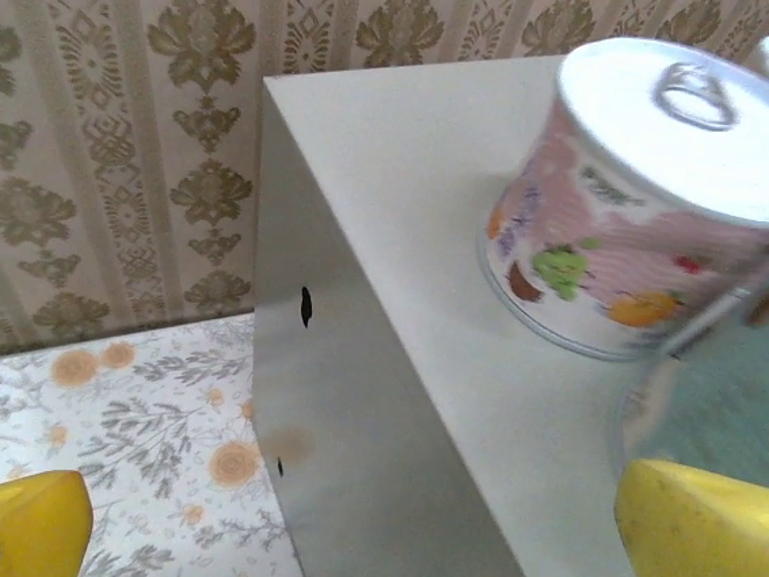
Scanning upward from the bottom edge of the image, which of the blurred teal can at pixel (x=716, y=394) or the pink-labelled can at pixel (x=636, y=202) do you hit last?
[A] the pink-labelled can [B] the blurred teal can
Answer:
[A] the pink-labelled can
Turning the photo 90 degrees so its right edge becomes the bottom, would the blurred teal can at pixel (x=716, y=394) be below or above the gripper?
[A] above [B] below
Answer:
[B] below
To come at the pink-labelled can at pixel (x=636, y=202) from its side facing the gripper, should you approach it from its left or right, in the camera's view?
[A] left [B] right
Answer:
[A] left
